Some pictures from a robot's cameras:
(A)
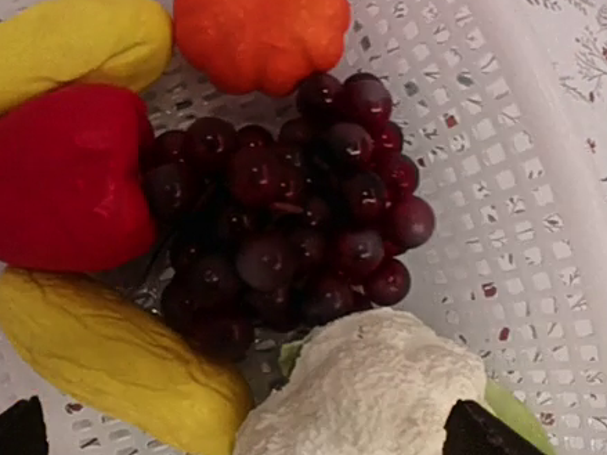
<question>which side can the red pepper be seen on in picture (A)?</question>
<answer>left</answer>
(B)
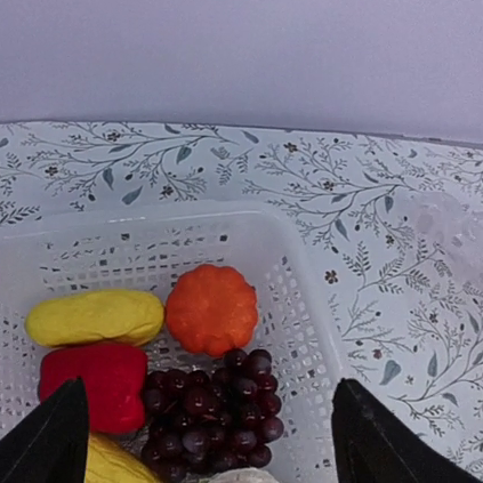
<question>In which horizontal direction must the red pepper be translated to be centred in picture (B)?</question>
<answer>right</answer>
